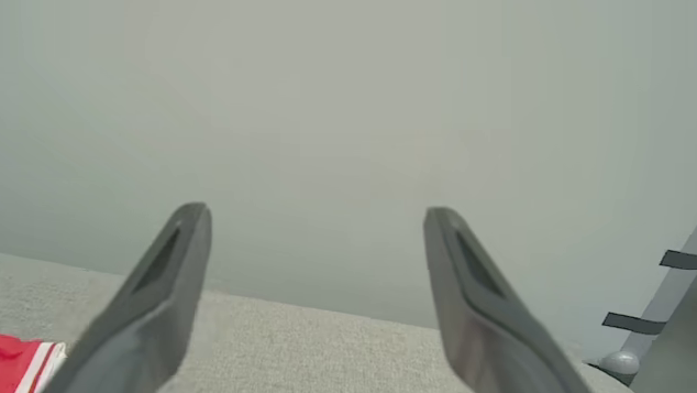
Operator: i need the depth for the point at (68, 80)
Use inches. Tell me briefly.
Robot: The z-distance from the camera to the point at (68, 80) is 20.7 in.
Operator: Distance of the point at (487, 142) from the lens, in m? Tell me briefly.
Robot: In camera coordinates, the point at (487, 142) has a depth of 0.532 m.
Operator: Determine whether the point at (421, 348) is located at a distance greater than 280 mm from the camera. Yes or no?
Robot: Yes
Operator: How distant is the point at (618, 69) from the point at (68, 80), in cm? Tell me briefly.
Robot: Measured point to point, the point at (68, 80) and the point at (618, 69) are 52.4 cm apart.
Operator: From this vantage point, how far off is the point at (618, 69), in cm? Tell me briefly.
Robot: The point at (618, 69) is at a depth of 49.0 cm.
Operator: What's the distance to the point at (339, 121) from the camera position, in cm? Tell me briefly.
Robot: In this image, the depth of the point at (339, 121) is roughly 52.8 cm.
